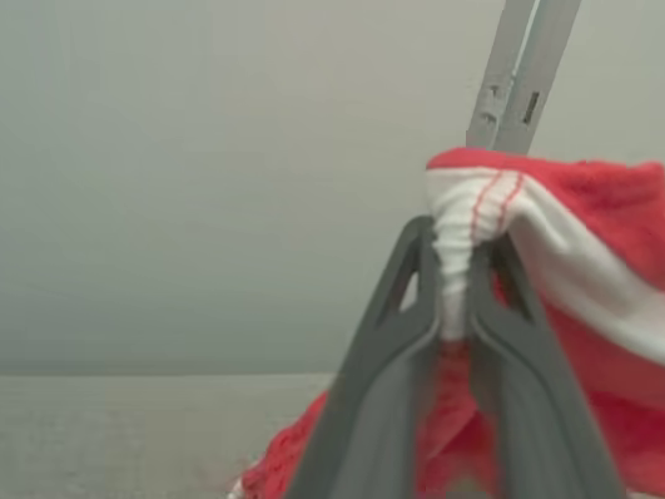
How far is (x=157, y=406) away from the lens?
1.269ft

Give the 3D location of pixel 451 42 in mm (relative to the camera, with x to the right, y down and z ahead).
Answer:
(96, -168, 474)

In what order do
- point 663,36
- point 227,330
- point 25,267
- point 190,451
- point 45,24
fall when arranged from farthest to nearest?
point 227,330, point 25,267, point 663,36, point 45,24, point 190,451

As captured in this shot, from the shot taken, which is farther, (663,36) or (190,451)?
(663,36)

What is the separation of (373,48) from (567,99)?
0.598 ft

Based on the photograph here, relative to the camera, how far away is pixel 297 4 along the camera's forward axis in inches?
17.72

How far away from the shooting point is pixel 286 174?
526mm

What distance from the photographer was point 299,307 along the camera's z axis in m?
0.609

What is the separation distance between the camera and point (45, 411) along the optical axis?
0.375m

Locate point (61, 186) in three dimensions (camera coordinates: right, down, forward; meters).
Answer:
(-0.210, -0.051, 0.511)

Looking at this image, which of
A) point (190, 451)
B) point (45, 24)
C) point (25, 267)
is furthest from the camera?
point (25, 267)

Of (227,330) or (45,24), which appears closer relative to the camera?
(45,24)

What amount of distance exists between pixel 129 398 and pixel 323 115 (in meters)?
0.252

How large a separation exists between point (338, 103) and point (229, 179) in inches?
4.39

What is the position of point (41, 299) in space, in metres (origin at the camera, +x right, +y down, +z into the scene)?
(-0.247, 0.041, 0.569)

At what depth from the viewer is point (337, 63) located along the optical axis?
1.562 ft

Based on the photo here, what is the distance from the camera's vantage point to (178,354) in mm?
620

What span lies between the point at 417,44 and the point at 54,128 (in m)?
0.283

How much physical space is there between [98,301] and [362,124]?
28.2cm

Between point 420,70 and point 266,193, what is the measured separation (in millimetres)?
167

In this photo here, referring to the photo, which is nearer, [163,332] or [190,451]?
[190,451]

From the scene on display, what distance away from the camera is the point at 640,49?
0.493 meters

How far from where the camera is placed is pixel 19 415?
369 mm
